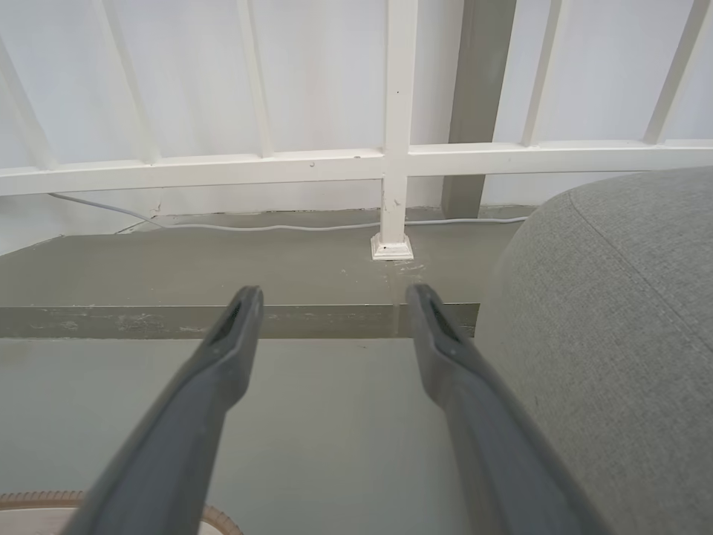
In this picture, how far from the camera is pixel (x=402, y=215)? [metres] Reply in plain English. Looks like 0.630 m.
Estimate depth: pixel (x=145, y=89). [metres] Reply in plain English. 0.721 m from the camera.
What's the range from the camera to pixel (x=151, y=178)? [metres] Reply in plain English. Depth: 0.575 m.
Depth reading at pixel (x=240, y=432)? [metres] Reply in plain English. Maybe 0.469 m.
which one closer to camera, pixel (x=236, y=380) or pixel (x=446, y=481)? Reply in plain English. pixel (x=236, y=380)
